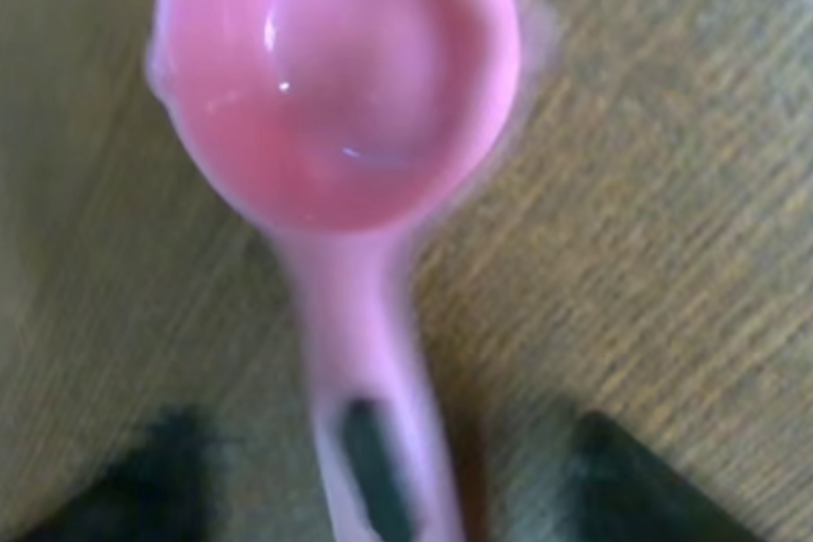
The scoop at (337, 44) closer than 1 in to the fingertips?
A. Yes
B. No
B
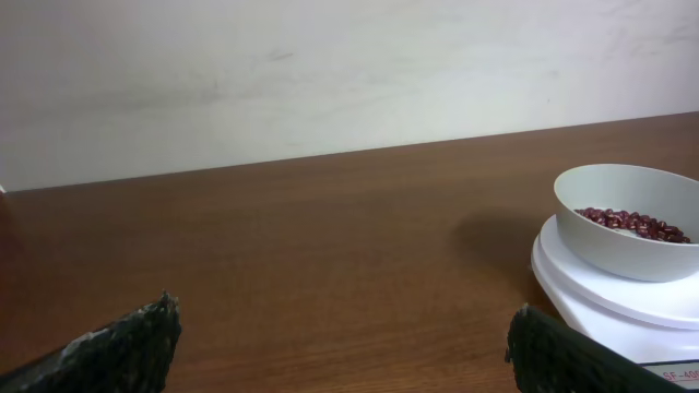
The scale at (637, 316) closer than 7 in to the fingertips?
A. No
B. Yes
A
